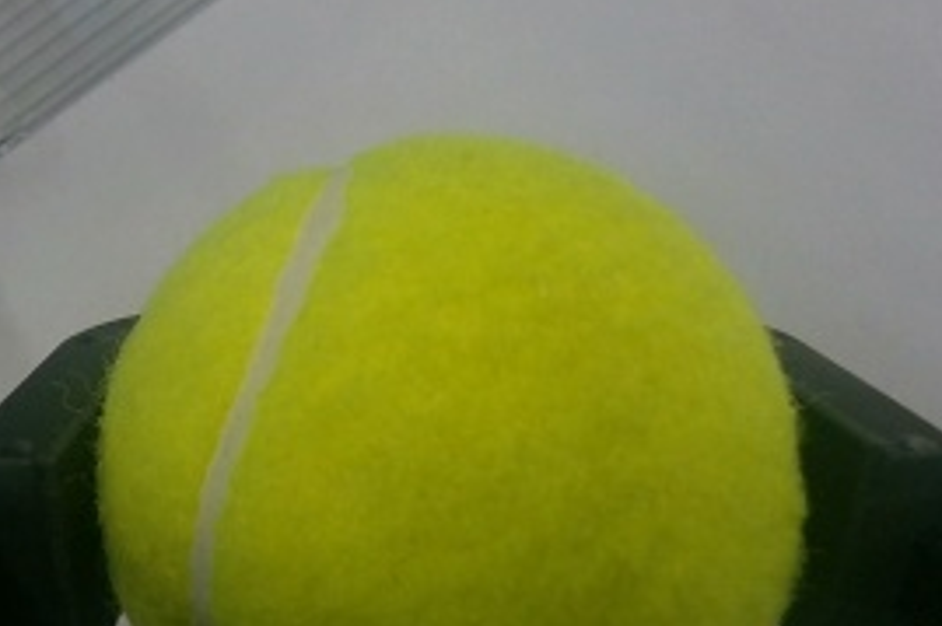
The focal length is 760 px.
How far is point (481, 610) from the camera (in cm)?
5.8
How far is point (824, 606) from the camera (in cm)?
7.7
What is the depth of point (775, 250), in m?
0.15
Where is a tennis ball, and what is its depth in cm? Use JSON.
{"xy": [453, 473], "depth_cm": 5.8}
